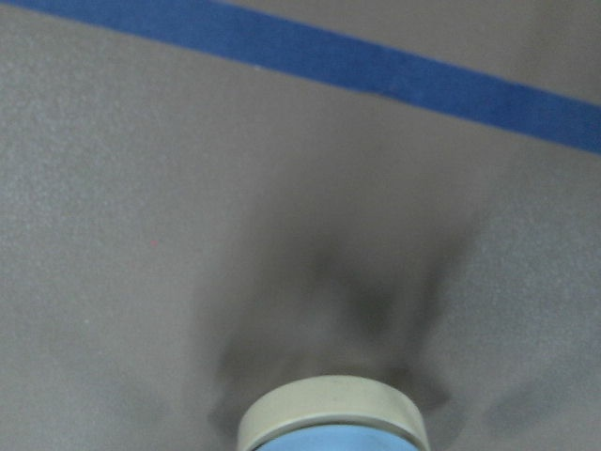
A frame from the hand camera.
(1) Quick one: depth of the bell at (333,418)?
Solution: 13.1cm
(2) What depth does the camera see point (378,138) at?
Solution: 10.9cm
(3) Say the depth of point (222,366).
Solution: 15.4cm
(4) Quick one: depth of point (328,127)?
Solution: 10.7cm
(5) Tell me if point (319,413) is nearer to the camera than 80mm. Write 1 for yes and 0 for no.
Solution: 0
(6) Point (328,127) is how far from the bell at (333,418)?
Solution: 8.6cm
